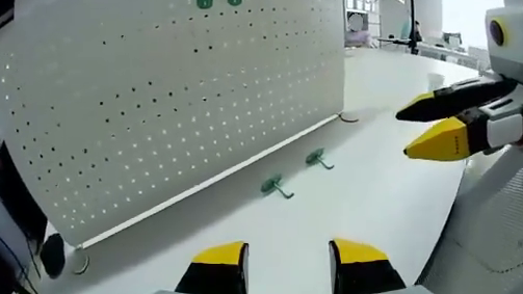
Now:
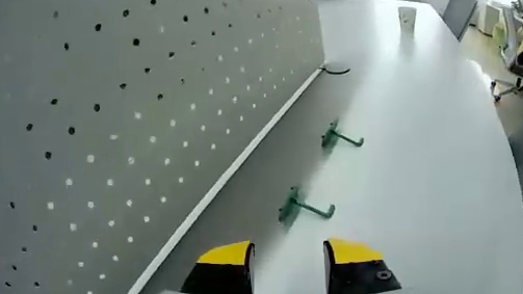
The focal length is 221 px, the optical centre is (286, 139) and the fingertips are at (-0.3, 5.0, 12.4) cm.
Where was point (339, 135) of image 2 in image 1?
[319, 160]
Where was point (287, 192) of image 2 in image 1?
[273, 180]
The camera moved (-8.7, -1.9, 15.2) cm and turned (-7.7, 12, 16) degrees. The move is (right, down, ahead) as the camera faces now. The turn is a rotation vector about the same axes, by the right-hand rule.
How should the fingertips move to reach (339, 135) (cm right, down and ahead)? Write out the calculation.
Same point in image 1: (319, 160)
Lens distortion: small
Corrected for the turn = (319, 160) rotated by (7.7, -12, -16) degrees = (273, 127)
Disparity in x = 273 - 339 = -66 px
Pixels from centre = 273 - 286 = -13 px
Depth = (focal length · move right - pixels from centre · move ahead) / disparity = (221 · (-8.7) - (-13) · 15.2) / (-66) = (-1922.7 - (-197.6)) / (-66) = -1725.1 / (-66) = 26.1 cm
Right of the camera = (x - centre x) · depth / focal length = (339 - 286) · 26.1 / 221 = 6.3 cm
Down from the camera = (y - centre y) · depth / focal length = (135 - 139) · 26.1 / 221 = -0.5 cm
From the fingertips = (right, down, depth) - fingertips = (6.3, -0.5, 26.1) - (-0.3, 5.0, 12.4) = (6.6, -5.5, 13.7) cm
Would closing now pinch that exact spot? no
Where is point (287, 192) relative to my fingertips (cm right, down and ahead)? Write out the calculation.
Same point in image 1: (273, 180)
Lens distortion: small
Corrected for the turn = (273, 180) rotated by (7.7, -12, -16) degrees = (234, 159)
Disparity in x = 234 - 287 = -53 px
Pixels from centre = 234 - 286 = -52 px
Depth = (focal length · move right - pixels from centre · move ahead) / disparity = (221 · (-8.7) - (-52) · 15.2) / (-53) = (-1922.7 - (-790.4)) / (-53) = -1132.3 / (-53) = 21.4 cm
Right of the camera = (x - centre x) · depth / focal length = (287 - 286) · 21.4 / 221 = 0.1 cm
Down from the camera = (y - centre y) · depth / focal length = (192 - 139) · 21.4 / 221 = 5.1 cm
From the fingertips = (right, down, depth) - fingertips = (0.1, 5.1, 21.4) - (-0.3, 5.0, 12.4) = (0.4, 0.1, 9.0) cm
Would closing now pinch that exact spot? no
